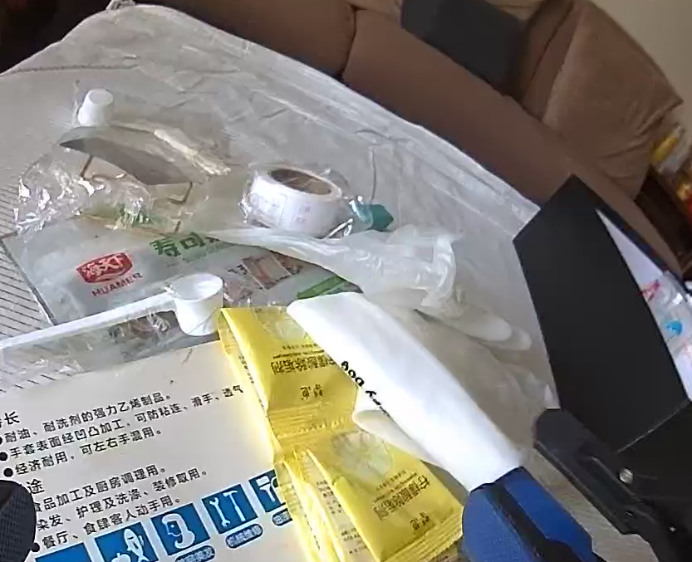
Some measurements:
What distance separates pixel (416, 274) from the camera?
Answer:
10.9 inches
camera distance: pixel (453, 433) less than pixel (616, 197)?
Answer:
yes
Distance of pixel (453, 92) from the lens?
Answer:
45.9 inches
